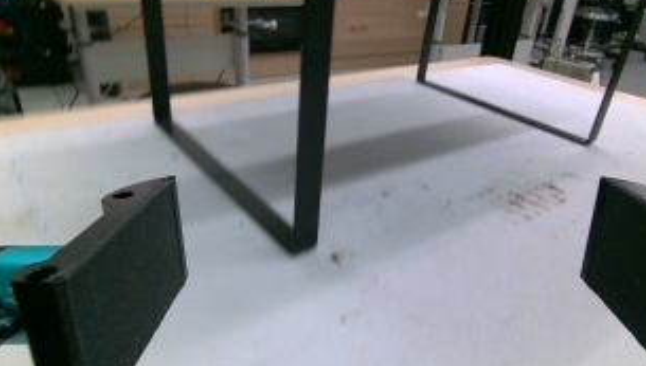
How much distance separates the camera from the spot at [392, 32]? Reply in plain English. The spot at [392, 32] is at a depth of 3302 mm.
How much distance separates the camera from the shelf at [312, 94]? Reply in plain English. The shelf at [312, 94] is at a depth of 198 mm.
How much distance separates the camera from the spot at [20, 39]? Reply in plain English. The spot at [20, 39] is at a depth of 2276 mm.
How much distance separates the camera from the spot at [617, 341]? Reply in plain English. The spot at [617, 341] is at a depth of 197 mm.
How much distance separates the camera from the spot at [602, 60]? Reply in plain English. The spot at [602, 60] is at a depth of 3596 mm.
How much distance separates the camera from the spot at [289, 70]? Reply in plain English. The spot at [289, 70] is at a depth of 2951 mm.
